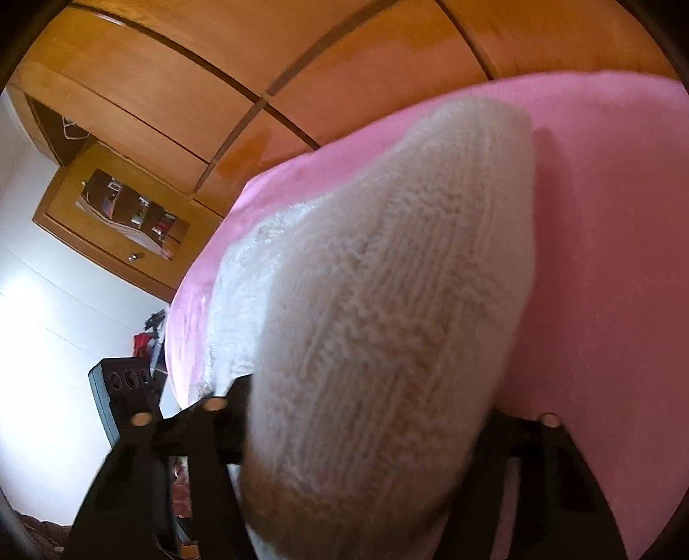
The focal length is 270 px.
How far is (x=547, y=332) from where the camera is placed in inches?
3.70

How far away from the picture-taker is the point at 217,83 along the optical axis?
37.1cm

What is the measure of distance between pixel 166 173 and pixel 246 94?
2.060 ft

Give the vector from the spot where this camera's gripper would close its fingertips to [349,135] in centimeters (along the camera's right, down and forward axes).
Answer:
(1.0, -28.7, 25.4)

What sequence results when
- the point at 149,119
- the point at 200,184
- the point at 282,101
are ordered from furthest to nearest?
the point at 200,184, the point at 149,119, the point at 282,101

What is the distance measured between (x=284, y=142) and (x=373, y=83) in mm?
275

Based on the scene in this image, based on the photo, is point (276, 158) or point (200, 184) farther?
point (200, 184)

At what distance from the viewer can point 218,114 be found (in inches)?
18.48

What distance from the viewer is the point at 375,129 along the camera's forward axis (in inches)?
12.97

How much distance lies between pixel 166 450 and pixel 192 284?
0.629 m

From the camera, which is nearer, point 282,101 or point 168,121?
point 282,101

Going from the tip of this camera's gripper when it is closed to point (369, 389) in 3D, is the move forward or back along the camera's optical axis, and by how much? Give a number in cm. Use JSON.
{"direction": "back", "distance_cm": 7.0}

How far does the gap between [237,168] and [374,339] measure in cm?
78.3

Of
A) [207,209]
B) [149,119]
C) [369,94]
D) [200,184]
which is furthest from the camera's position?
[207,209]

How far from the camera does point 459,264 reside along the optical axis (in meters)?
0.067

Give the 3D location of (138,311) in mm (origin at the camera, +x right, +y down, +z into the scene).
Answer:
(-1664, 184, 1688)

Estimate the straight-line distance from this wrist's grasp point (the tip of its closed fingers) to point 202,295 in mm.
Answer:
458

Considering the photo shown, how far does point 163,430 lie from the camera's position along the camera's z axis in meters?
0.069

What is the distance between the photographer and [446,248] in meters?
0.069

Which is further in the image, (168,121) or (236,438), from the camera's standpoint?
(168,121)

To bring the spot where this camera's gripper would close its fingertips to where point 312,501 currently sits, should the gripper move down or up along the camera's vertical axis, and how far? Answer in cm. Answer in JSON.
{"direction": "down", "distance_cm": 1.8}

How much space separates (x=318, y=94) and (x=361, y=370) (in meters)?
0.474

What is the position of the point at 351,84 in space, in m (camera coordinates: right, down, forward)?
(0.014, -0.323, 0.328)

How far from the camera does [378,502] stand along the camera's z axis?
0.050 meters

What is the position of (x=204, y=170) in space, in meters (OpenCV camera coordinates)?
(-0.452, -0.386, 0.718)

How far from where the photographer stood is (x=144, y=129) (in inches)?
20.92

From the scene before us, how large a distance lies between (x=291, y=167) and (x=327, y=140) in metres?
0.093
